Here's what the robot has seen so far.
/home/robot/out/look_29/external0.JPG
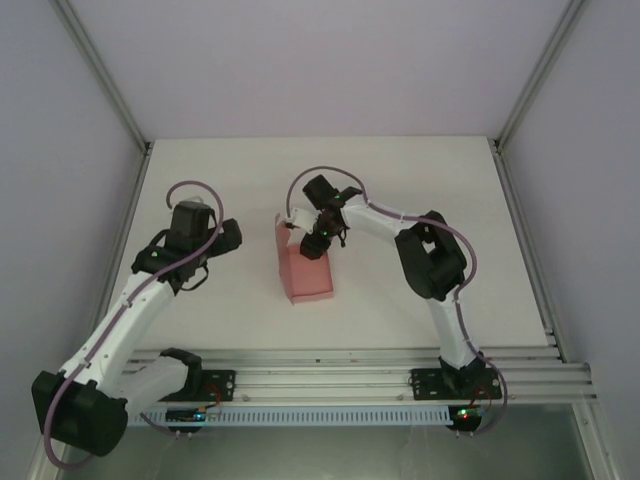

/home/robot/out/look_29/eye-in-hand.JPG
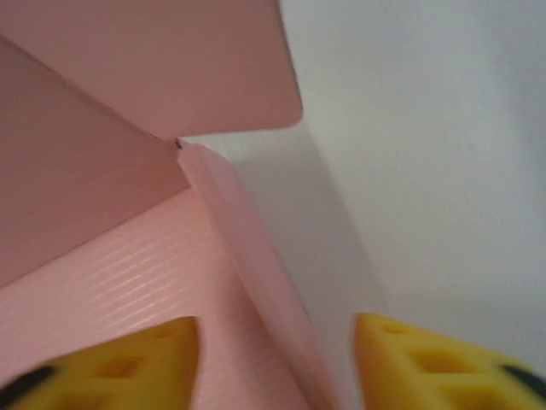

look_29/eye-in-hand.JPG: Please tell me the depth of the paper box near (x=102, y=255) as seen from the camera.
approx. 4.9 inches
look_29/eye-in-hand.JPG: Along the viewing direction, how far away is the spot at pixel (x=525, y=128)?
approx. 4.2 inches
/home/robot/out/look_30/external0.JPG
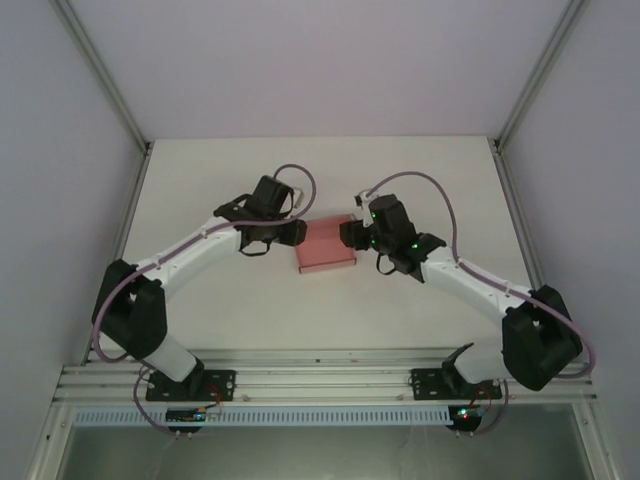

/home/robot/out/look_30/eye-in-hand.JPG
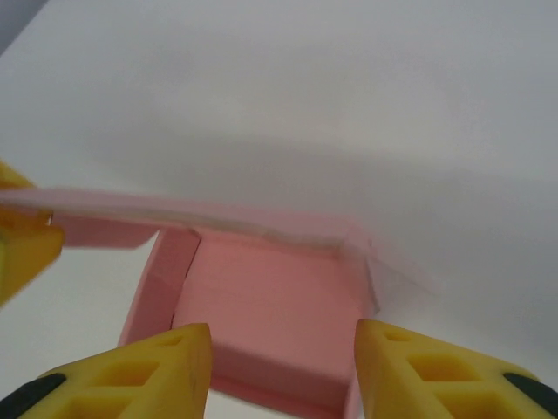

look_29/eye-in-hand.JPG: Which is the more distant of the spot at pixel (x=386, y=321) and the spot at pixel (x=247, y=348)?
the spot at pixel (x=247, y=348)
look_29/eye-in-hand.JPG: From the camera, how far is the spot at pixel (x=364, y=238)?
approx. 4.4 inches
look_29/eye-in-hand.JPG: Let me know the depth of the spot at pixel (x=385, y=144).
approx. 4.3 inches
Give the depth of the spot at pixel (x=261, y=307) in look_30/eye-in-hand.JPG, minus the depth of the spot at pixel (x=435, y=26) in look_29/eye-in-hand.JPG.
5.5 inches
